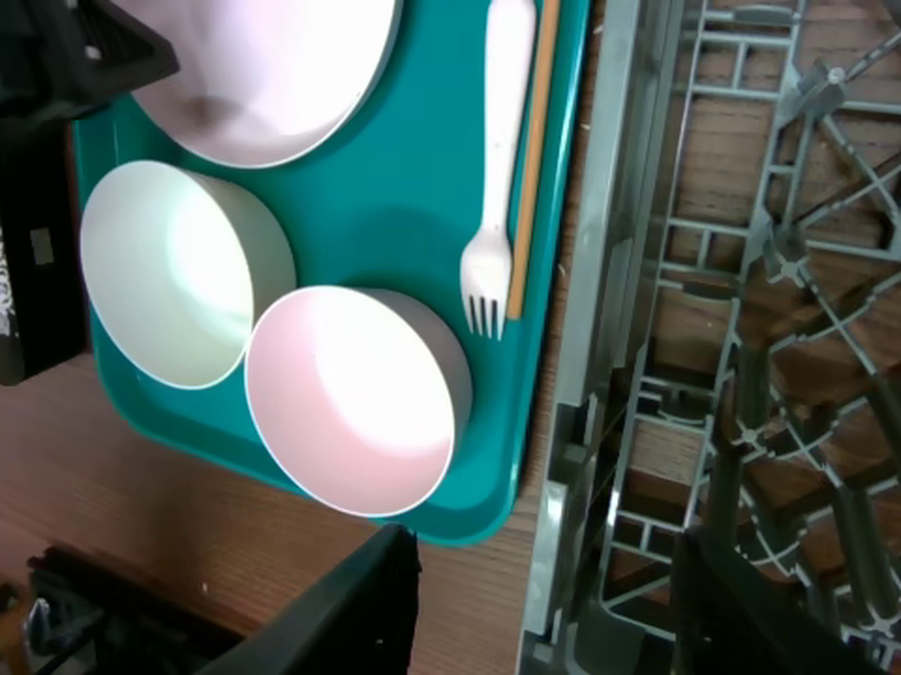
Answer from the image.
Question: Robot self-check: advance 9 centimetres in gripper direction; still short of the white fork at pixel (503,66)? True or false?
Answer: True

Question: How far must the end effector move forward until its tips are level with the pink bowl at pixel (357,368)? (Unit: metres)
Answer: Still 0.228 metres.

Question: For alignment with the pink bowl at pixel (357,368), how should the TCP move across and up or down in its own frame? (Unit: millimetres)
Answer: The in-plane displacement from the gripper axis to the pink bowl at pixel (357,368) amounts to 104 millimetres to the left and 86 millimetres down.

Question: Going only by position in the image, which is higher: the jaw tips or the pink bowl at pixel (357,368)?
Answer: The pink bowl at pixel (357,368) is higher in the image.

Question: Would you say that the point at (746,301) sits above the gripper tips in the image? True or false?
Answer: True.

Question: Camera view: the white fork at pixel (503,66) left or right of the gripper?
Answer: Left for the white fork at pixel (503,66).

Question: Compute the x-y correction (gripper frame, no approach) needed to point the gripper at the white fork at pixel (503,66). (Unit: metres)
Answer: The alignment correction needed for the white fork at pixel (503,66) in the gripper frame is 0.018 metres to the left and 0.068 metres up.

